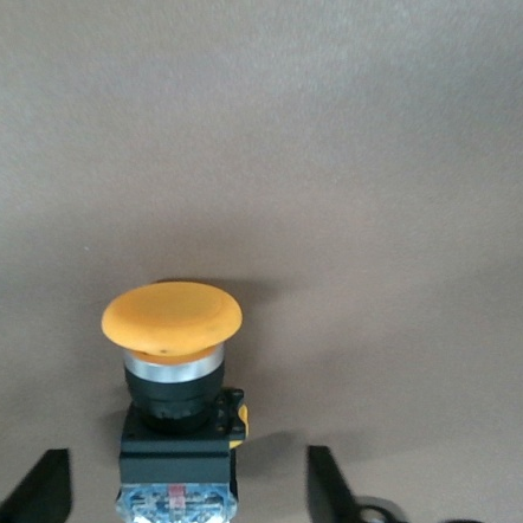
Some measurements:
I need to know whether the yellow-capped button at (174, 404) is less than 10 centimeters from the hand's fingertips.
yes
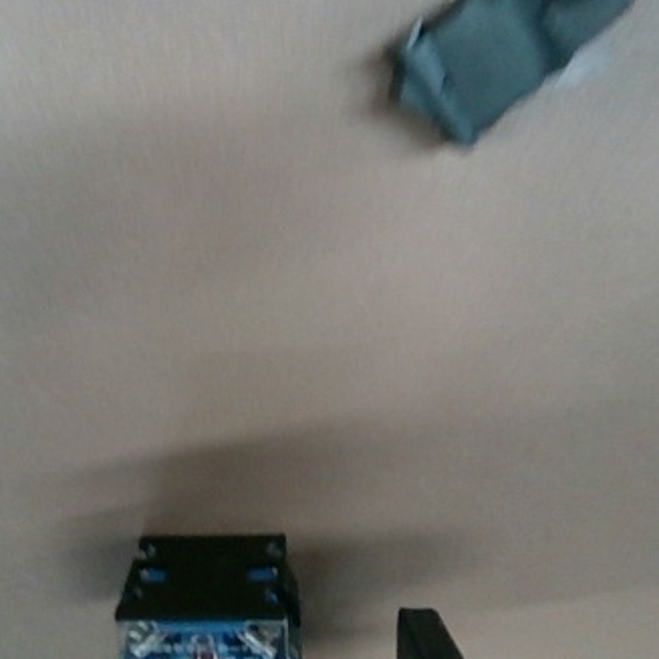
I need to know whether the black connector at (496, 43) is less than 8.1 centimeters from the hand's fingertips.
no
